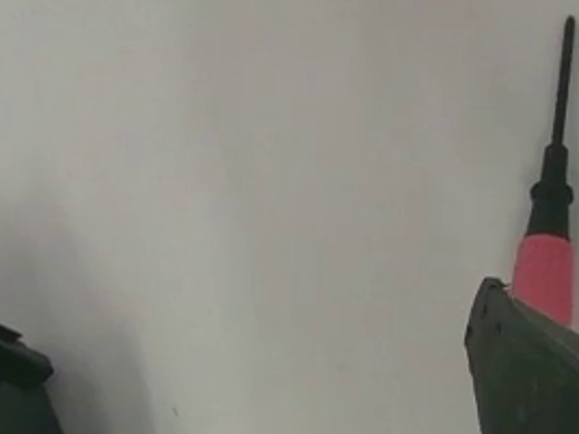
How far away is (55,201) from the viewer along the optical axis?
475 millimetres

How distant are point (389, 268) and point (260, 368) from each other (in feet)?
0.217

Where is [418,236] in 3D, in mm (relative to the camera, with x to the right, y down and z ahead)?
(49, 7, 372)

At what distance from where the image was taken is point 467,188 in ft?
1.215

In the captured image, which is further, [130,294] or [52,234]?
[52,234]

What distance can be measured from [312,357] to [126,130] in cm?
16.9

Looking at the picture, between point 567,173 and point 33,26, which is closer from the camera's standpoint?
point 567,173

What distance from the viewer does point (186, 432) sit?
1.263 ft

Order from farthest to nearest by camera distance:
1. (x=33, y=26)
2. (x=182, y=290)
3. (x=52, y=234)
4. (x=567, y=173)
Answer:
1. (x=33, y=26)
2. (x=52, y=234)
3. (x=182, y=290)
4. (x=567, y=173)

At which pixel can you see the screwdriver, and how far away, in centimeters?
(545, 270), 33.3 centimeters

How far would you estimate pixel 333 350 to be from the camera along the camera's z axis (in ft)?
1.213

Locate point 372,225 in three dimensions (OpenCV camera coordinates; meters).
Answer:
(0.033, 0.003, 0.383)

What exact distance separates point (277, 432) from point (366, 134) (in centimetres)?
13.0

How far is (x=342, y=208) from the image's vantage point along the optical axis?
39.3 centimetres

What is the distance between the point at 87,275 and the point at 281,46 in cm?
14.4

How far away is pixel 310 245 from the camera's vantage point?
0.394m

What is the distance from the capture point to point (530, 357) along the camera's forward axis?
0.123m

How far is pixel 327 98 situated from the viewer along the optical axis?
42.1 cm
